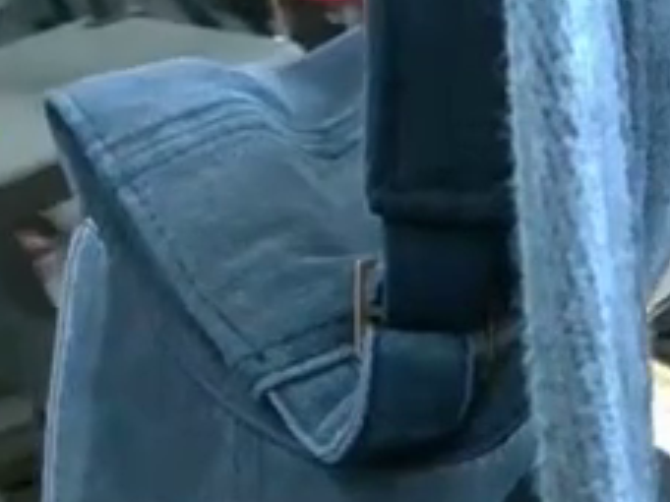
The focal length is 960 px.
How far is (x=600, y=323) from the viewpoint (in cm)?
6.4

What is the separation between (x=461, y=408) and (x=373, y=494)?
23 millimetres

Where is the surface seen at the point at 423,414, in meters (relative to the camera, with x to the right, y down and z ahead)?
(0.014, 0.025, 0.144)

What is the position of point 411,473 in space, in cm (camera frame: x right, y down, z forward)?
(1.2, 3.6, 15.2)

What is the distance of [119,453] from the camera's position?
0.577 feet

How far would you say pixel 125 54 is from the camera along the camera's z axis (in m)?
1.329

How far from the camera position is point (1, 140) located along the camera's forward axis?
3.655 ft

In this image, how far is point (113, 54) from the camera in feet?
4.405

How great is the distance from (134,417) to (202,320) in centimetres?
2.3

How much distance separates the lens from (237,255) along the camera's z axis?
6.95 inches

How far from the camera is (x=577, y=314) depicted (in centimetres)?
6.5

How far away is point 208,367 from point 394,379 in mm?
41

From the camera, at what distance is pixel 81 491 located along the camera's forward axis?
6.95 inches

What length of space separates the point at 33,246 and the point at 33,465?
487 millimetres
